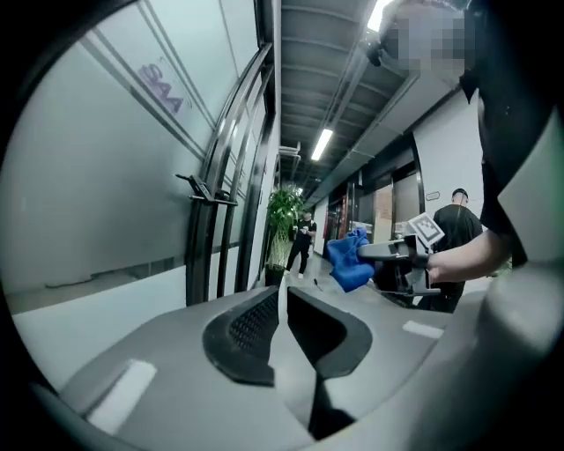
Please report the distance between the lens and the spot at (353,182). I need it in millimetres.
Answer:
3526 mm
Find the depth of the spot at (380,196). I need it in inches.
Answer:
119.6 in
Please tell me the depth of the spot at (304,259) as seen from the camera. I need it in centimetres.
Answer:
303.8 cm
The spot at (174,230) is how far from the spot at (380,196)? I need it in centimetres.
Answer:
405.9 cm
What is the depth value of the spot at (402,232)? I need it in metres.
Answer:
2.171 m
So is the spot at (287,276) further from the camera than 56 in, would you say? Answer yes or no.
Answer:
yes
